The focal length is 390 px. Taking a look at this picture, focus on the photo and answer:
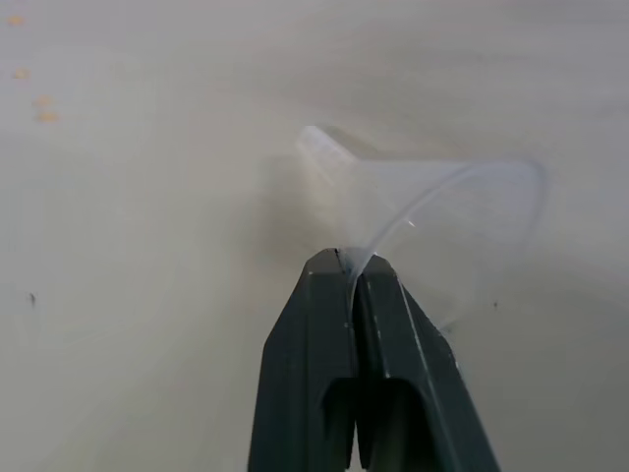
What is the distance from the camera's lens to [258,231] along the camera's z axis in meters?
0.128

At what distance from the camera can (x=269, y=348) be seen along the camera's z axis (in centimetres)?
6.2

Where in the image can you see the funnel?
[432,212]

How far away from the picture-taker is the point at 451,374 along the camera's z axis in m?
0.059

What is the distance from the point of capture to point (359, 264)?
3.14 inches

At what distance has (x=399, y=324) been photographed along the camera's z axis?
0.211 feet

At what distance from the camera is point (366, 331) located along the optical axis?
0.065m

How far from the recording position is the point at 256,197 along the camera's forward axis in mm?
136

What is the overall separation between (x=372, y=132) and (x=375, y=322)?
0.320 ft

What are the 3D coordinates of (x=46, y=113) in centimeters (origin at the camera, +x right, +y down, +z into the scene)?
(-12.4, -5.7, 17.6)

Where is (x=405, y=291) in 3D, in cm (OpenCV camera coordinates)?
(1.7, 1.0, 7.1)

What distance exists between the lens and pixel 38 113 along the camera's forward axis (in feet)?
0.579
